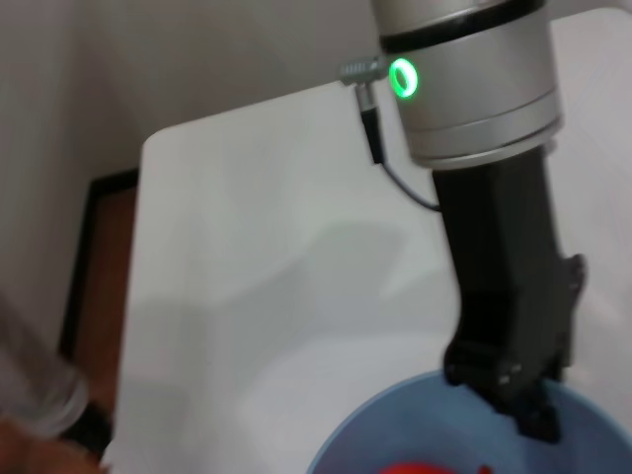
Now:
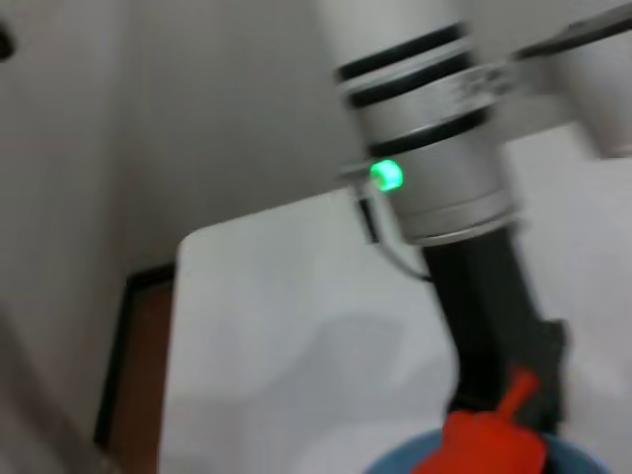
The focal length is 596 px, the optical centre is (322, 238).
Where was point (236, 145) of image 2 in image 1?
[204, 43]
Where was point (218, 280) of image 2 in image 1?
[183, 186]
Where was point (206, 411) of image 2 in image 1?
[170, 318]
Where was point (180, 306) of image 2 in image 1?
[142, 212]
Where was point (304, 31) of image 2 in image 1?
out of view
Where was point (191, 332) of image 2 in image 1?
[154, 238]
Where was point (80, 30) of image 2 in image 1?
out of view
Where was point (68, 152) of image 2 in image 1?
[22, 44]
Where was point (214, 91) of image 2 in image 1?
out of view
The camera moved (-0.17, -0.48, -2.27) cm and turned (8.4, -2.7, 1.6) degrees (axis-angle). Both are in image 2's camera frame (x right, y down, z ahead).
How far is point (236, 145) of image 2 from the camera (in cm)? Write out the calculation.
Same point in image 1: (204, 43)
Lens distortion: small
Without the rotation = (204, 43) rotated by (-8.4, 2.7, -1.6) degrees = (233, 140)
Disparity in y = 140 - 145 = -5 px, too small to triangulate
Depth ≈ 126.7 cm
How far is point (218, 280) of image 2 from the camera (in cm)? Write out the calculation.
Same point in image 1: (183, 186)
Lens distortion: small
Without the rotation = (183, 186) rotated by (-8.4, 2.7, -1.6) degrees = (212, 277)
Disparity in x = 212 - 218 = -6 px, too small to triangulate
Depth ≈ 63.4 cm
